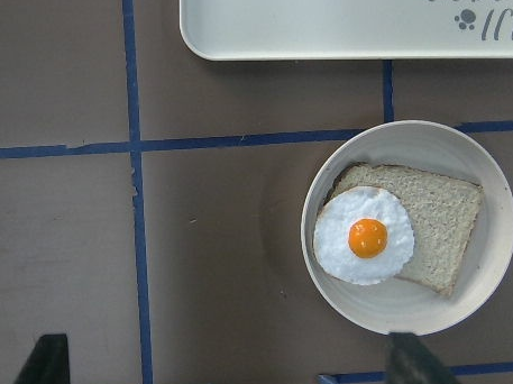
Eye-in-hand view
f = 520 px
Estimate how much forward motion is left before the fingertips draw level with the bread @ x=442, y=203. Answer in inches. 12.6 in
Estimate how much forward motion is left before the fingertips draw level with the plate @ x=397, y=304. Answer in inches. 12.8 in
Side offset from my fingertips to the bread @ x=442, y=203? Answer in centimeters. 22.8 cm to the right
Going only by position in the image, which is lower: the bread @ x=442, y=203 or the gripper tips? The gripper tips
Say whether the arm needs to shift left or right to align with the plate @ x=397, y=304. Right
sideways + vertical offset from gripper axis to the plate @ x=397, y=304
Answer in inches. 7.6 in to the right; 4.6 in down
